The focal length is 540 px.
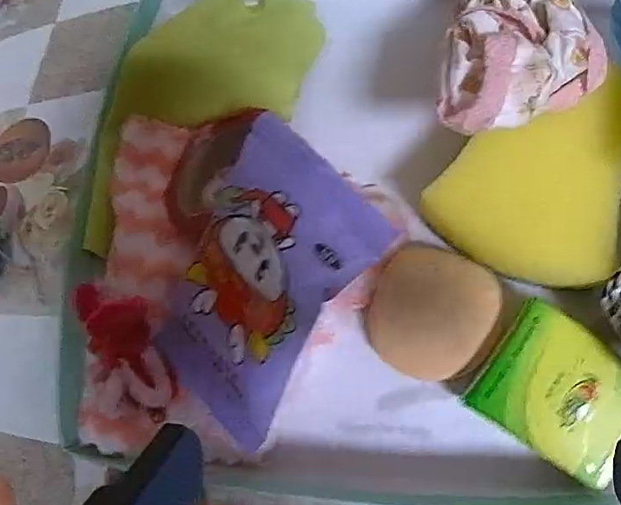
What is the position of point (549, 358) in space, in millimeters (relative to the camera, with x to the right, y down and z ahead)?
(82, 37, 168)

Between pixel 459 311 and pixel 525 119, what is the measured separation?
0.073 metres

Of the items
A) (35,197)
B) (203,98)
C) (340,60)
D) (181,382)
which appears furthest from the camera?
(35,197)

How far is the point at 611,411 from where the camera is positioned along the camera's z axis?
15.9 cm

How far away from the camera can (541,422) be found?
0.164 m

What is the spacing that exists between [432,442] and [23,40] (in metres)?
0.345

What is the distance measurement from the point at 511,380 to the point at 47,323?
0.218 meters

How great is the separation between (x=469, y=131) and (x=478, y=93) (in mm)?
13

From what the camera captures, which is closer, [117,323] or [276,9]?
[117,323]

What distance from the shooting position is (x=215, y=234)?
17.4 centimetres

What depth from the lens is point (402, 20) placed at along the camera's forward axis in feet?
0.786

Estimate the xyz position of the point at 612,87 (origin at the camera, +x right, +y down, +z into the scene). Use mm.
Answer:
(115, -67, 177)

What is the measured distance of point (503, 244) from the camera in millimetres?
181

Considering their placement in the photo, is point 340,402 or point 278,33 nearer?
point 340,402

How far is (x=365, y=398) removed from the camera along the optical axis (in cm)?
20.4

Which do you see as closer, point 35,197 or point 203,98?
point 203,98

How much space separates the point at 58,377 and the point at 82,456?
0.125ft

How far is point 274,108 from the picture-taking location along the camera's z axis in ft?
0.709

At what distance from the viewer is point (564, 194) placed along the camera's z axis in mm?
175

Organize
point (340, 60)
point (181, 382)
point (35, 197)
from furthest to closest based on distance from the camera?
point (35, 197) → point (340, 60) → point (181, 382)

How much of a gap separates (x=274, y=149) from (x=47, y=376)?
170 mm

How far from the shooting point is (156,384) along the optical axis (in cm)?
18.5

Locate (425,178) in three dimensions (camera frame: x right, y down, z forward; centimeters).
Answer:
(4.7, -3.1, 21.8)
